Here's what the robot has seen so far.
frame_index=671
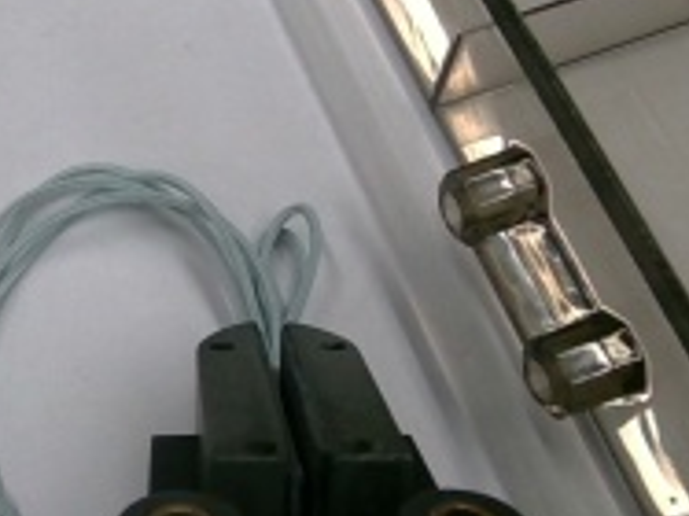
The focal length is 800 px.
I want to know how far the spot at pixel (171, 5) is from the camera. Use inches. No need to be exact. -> 5
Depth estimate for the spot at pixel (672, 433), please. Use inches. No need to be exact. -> 5
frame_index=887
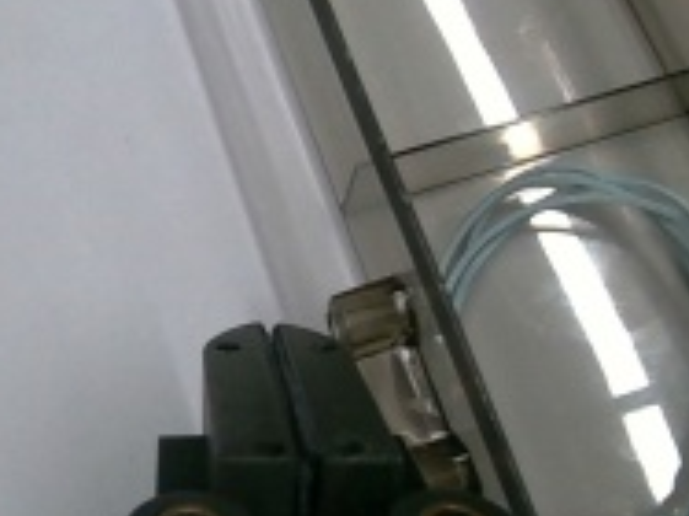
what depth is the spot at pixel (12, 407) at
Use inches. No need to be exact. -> 5
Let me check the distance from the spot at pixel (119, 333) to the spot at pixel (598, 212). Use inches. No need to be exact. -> 3
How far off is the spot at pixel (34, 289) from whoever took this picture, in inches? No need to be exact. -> 5
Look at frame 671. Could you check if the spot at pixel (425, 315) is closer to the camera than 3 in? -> No.
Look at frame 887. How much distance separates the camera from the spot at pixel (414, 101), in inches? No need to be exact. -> 6
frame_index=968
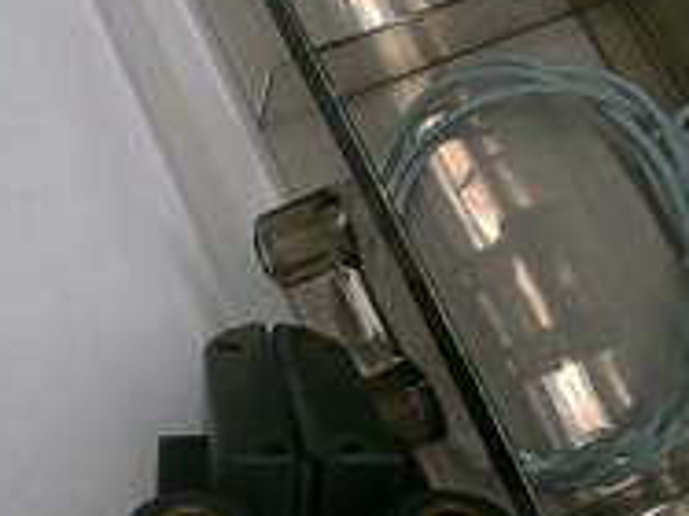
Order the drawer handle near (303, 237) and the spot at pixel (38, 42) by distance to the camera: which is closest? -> drawer handle near (303, 237)
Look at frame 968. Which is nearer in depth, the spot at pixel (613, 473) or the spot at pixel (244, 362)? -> spot at pixel (244, 362)
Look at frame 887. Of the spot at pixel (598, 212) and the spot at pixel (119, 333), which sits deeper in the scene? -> spot at pixel (598, 212)
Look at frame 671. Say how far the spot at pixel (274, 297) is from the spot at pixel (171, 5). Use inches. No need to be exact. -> 2
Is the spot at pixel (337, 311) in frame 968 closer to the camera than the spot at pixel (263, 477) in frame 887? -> No.
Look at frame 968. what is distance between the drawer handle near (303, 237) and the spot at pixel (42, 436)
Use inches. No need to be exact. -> 2
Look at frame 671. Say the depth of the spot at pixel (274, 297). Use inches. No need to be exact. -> 5
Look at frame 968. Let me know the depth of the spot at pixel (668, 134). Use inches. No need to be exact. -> 6
